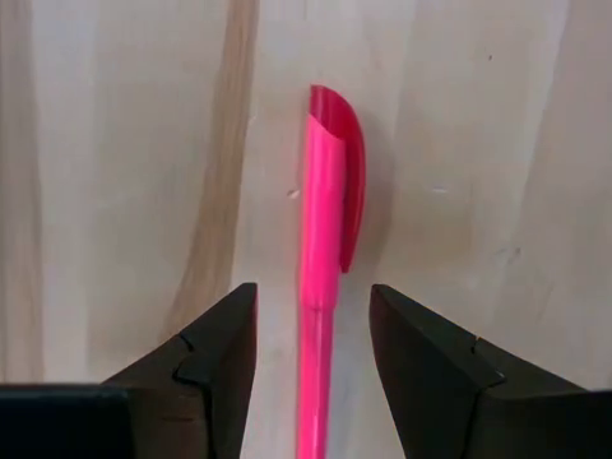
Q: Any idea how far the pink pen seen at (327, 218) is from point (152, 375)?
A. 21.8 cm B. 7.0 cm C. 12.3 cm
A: B
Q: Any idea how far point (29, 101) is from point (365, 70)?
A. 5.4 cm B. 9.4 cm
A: B
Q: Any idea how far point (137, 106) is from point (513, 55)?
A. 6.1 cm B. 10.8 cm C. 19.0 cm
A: B
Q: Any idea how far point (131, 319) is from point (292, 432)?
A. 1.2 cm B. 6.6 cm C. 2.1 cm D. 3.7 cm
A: B
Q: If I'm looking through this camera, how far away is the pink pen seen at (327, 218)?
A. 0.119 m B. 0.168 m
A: A
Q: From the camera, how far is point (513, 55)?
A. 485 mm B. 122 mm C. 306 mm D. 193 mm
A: B
